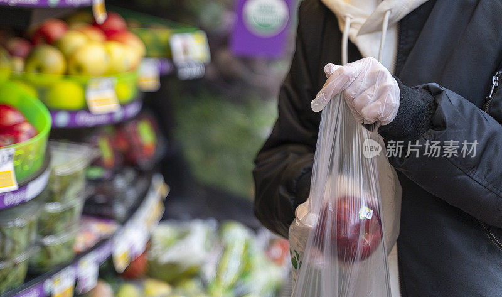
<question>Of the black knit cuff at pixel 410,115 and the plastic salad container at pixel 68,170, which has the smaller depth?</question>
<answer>black knit cuff</answer>
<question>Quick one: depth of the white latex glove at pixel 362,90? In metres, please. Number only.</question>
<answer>1.127</answer>
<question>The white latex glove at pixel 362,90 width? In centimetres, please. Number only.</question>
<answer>10.7</answer>
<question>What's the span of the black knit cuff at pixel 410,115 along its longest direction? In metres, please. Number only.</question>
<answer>0.083</answer>
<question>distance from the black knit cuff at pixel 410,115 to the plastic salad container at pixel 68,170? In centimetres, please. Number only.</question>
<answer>72.9</answer>
